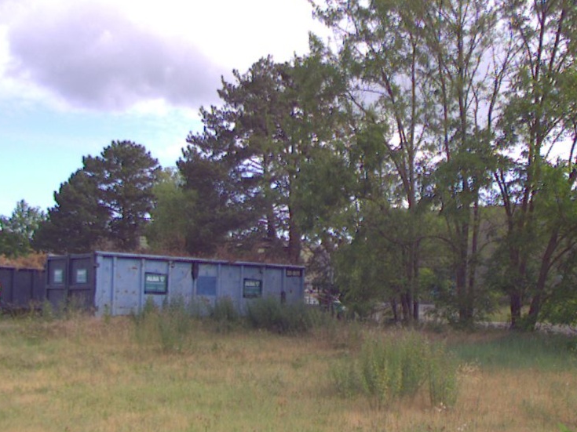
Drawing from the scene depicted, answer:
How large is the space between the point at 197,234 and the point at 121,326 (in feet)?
135

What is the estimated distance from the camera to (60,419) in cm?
784

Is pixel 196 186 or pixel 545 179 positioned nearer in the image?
pixel 545 179

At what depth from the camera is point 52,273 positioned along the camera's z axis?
19036 millimetres

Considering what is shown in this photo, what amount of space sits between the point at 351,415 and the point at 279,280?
12905mm

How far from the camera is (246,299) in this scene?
20.4 meters

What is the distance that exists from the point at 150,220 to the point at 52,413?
68695mm

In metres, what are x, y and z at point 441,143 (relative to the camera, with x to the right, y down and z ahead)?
(3.99, -1.81, 20.54)

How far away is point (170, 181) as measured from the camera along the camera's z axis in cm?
7372

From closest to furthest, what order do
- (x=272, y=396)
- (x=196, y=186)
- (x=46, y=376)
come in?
(x=272, y=396) < (x=46, y=376) < (x=196, y=186)

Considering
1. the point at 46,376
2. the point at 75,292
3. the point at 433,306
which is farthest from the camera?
the point at 433,306

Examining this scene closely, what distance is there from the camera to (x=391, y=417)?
8.23m

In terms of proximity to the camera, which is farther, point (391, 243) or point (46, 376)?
point (391, 243)

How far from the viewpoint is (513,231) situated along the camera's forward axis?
56.5ft

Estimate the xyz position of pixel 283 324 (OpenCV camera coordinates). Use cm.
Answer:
(-11, 244, 1800)

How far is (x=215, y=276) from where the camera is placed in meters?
19.7

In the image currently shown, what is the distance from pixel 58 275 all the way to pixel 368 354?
11.1 meters

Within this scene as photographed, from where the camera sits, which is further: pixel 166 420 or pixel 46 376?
pixel 46 376

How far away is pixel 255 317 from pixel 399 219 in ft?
13.6

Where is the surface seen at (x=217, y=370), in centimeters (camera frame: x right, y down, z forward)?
(-109, 229, 1188)

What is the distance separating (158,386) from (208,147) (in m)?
50.1

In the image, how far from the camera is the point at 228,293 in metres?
20.0

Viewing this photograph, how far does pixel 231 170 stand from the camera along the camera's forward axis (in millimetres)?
57484
